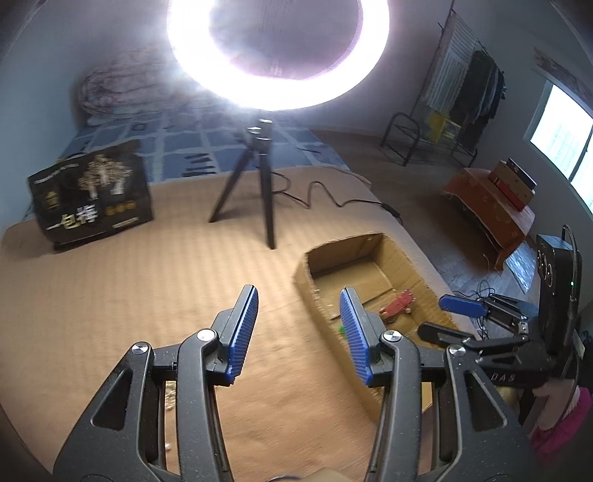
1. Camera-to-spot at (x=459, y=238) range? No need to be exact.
1157 millimeters
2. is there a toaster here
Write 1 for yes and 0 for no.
0
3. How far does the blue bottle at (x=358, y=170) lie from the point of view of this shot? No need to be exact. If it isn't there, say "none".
none
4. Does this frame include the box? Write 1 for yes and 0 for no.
1
